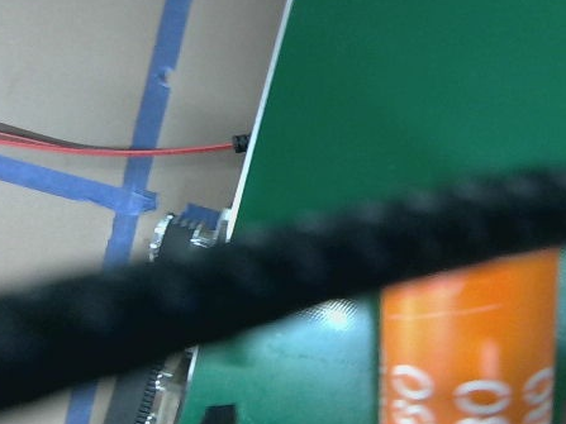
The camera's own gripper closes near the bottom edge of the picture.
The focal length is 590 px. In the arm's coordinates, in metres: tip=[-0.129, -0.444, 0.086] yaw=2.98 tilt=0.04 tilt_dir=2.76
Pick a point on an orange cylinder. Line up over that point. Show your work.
Orange cylinder: at (469, 333)
Going straight down, the gripper lands at: (396, 420)
Error right in the image ≈ 0.012 m
Error up in the image ≈ 0.035 m
Image right, in the arm's axes = (cos(yaw), sin(yaw)) = (cos(2.98), sin(2.98)) = (-0.987, 0.161)
Image up, in the arm's axes = (-sin(yaw), cos(yaw)) = (-0.161, -0.987)
Move = error right · image right + error up · image up = 0.012 · (-0.987, 0.161) + 0.035 · (-0.161, -0.987) = (-0.017, -0.033) m
New position = tip + move = (-0.129, -0.444) + (-0.017, -0.033) = (-0.146, -0.477) m
Distance to move = √((-0.017)² + (-0.033)²) = 0.037 m
Lined up already (within 0.02 m)? 0.037 ≥ 0.02, so no
